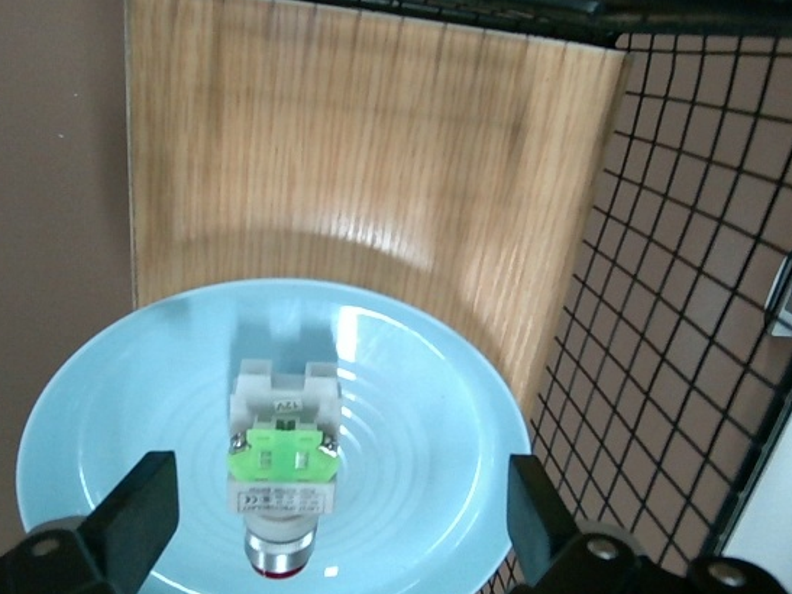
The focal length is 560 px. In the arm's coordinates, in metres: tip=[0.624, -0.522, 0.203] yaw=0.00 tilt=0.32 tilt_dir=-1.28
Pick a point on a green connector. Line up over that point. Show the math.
Green connector: pixel (275, 455)
Where the gripper would land: (339, 424)
Offset right in the image: about -0.022 m
Offset up in the image: about -0.005 m
Image right, in the arm's axes = (cos(yaw), sin(yaw)) = (cos(0.00), sin(0.00)) = (1.000, 0.000)
Image up, in the arm's axes = (-sin(yaw), cos(yaw)) = (0.000, 1.000)
Move = offset right * image right + offset up * image up = -0.022 * (1.000, 0.000) + (-0.005) * (0.000, 1.000) = (-0.022, -0.005) m
Goal = tip + move = (0.624, -0.522) + (-0.022, -0.005) = (0.602, -0.527) m
Distance to move = sqrt((-0.022)^2 + (-0.005)^2) = 0.023 m
Already lined up (within 0.02 m)? 0.023 >= 0.02, so no
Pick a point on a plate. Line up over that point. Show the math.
Plate: pixel (413, 538)
Where the gripper would land: (339, 424)
Offset right in the image: about 0.028 m
Offset up in the image: about -0.078 m
Image right, in the arm's axes = (cos(yaw), sin(yaw)) = (cos(0.00), sin(0.00)) = (1.000, 0.000)
Image up, in the arm's axes = (-sin(yaw), cos(yaw)) = (0.000, 1.000)
Move = offset right * image right + offset up * image up = 0.028 * (1.000, 0.000) + (-0.078) * (0.000, 1.000) = (0.028, -0.078) m
Goal = tip + move = (0.624, -0.522) + (0.028, -0.078) = (0.652, -0.600) m
Distance to move = sqrt(0.028^2 + (-0.078)^2) = 0.083 m
Already lined up (within 0.02 m)? 0.083 >= 0.02, so no
